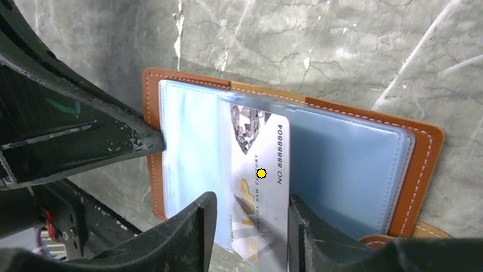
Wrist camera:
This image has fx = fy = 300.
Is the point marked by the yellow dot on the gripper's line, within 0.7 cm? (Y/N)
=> N
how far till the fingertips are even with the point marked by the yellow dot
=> 0.5 cm
